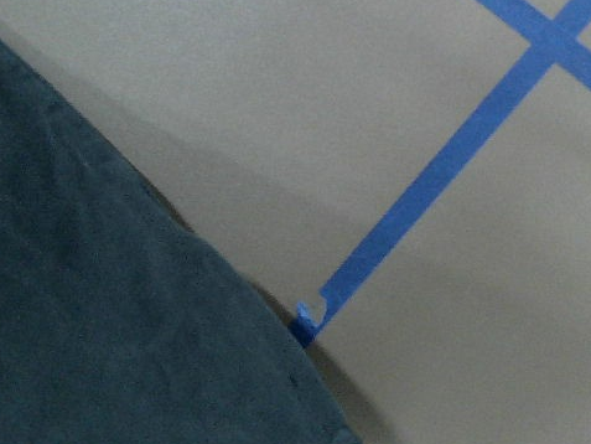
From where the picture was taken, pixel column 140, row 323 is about 21.4cm away.
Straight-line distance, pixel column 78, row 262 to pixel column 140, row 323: 3.3cm.
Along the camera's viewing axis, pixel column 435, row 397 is 20.2cm out.
